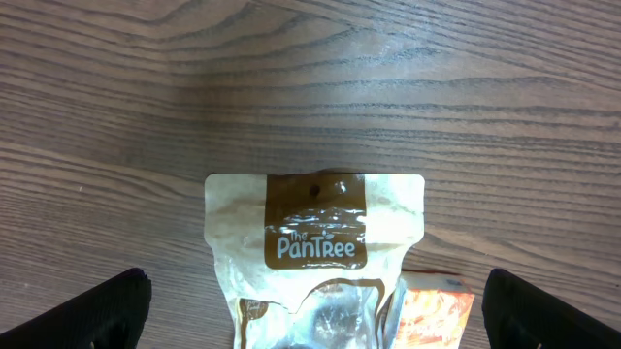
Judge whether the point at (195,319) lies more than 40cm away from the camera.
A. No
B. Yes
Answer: A
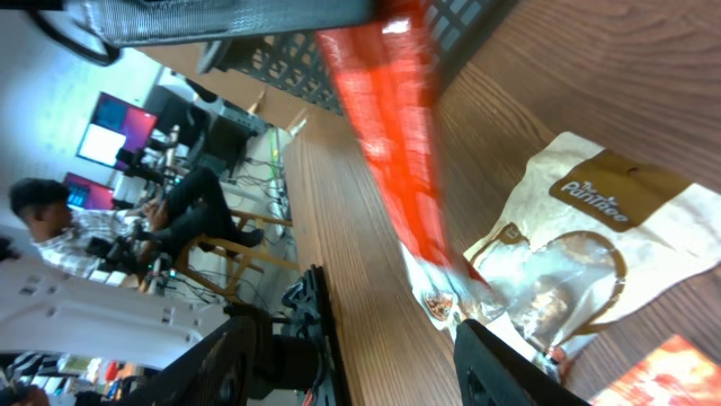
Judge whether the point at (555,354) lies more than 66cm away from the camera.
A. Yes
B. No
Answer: B
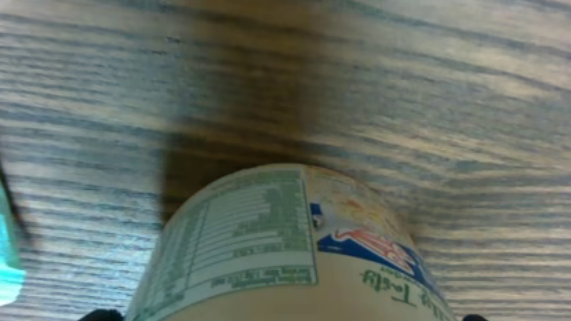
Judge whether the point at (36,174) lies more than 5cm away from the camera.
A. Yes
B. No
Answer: A
